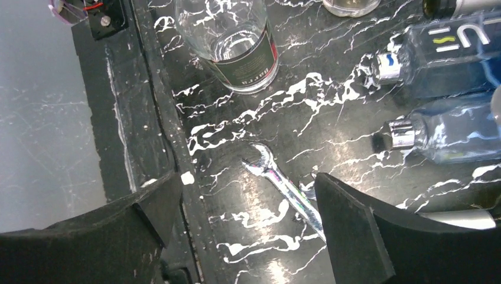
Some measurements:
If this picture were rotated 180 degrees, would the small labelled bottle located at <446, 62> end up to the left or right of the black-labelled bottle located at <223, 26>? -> Left
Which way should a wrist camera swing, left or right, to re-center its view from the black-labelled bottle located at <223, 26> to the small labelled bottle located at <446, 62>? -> Right
